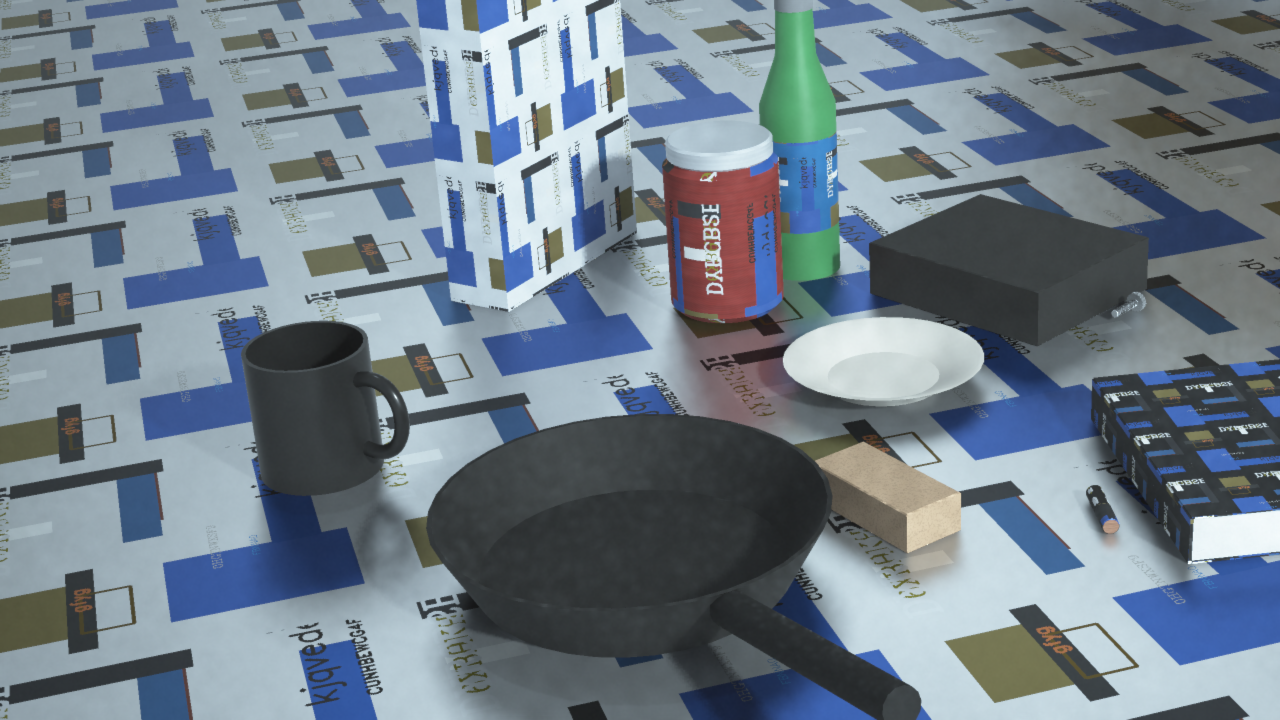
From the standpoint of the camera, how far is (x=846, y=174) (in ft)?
5.955

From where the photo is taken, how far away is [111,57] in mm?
2366

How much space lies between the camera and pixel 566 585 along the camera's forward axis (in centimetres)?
118.0

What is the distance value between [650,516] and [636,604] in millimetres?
104

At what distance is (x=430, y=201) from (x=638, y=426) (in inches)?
23.69

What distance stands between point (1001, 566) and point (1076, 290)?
0.354m

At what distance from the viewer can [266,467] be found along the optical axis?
1.322 metres

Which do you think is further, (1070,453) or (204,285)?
(204,285)

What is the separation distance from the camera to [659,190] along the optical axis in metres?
1.810

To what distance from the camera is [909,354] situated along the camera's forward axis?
56.78 inches

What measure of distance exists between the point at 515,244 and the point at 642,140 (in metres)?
0.411

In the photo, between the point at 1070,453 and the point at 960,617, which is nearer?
the point at 960,617

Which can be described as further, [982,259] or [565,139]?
[565,139]

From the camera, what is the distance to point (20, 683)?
1.131 meters

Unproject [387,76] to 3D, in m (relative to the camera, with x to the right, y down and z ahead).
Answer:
(-0.279, -0.314, 2.211)

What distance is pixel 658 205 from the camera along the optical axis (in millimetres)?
1774

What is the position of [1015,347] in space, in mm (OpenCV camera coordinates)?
(273, -9, 1450)
